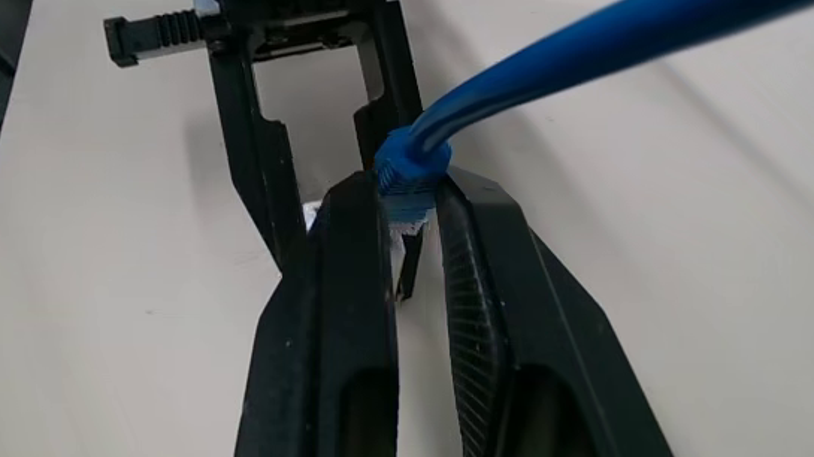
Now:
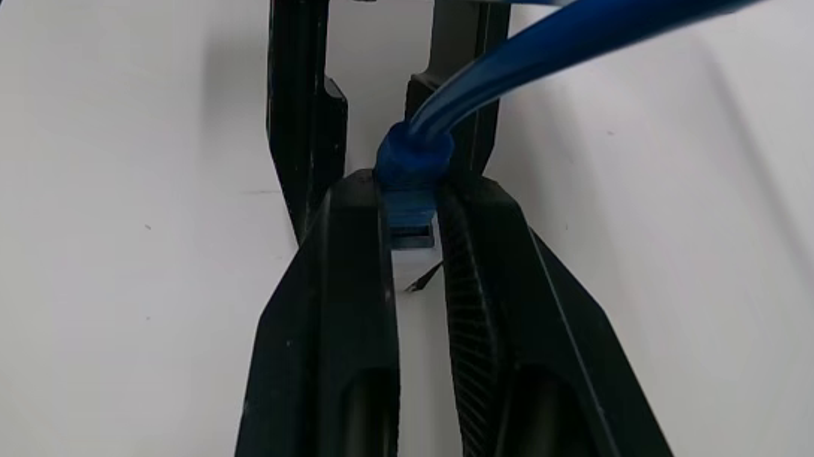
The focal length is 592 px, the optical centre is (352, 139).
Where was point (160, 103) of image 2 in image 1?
[151, 192]
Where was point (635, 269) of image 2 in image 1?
[581, 210]
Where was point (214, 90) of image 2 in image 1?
[193, 169]
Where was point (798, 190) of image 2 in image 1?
[705, 113]
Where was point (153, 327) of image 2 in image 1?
[175, 363]
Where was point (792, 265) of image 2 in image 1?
[717, 171]
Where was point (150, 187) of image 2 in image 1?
[154, 256]
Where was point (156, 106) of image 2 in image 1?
[148, 195]
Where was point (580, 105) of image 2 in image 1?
hidden
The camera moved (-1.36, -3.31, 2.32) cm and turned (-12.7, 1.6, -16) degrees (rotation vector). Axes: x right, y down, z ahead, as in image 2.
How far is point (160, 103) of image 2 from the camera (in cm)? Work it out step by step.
Match in image 1: (151, 192)
Lens distortion: small
With the camera's turn undone = (151, 192) rotated by (12.7, -1.6, 16) degrees = (141, 0)
Disparity in y = 0 - 103 = -103 px
Pixels from centre = 0 - 139 = -139 px
Depth = (focal length × move down - pixels from centre × move ahead) / disparity = (592 × (-3.31) - (-139) × 2.32) / (-103) = (-1959.52 - (-322.48)) / (-103) = -1637.04 / (-103) = 15.9 cm
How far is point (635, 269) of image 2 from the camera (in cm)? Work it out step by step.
Match in image 1: (581, 210)
Lens distortion: small
With the camera's turn undone = (581, 210) rotated by (12.7, -1.6, 16) degrees = (550, 137)
Disparity in y = 137 - 269 = -132 px
Pixels from centre = 137 - 139 = -2 px
Depth = (focal length × move down - pixels from centre × move ahead) / disparity = (592 × (-3.31) - (-2) × 2.32) / (-132) = (-1959.52 - (-4.64)) / (-132) = -1954.88 / (-132) = 14.8 cm
